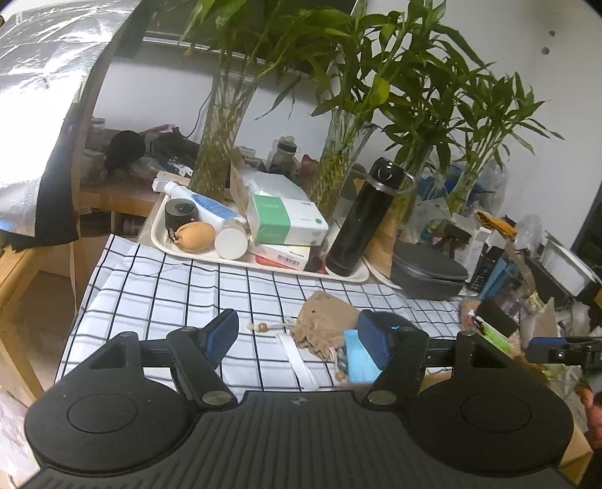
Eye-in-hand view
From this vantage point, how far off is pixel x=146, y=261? 0.367 m
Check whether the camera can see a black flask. yes
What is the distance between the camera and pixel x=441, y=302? 0.594 m
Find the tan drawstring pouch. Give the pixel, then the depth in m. x=325, y=323, 0.372 m
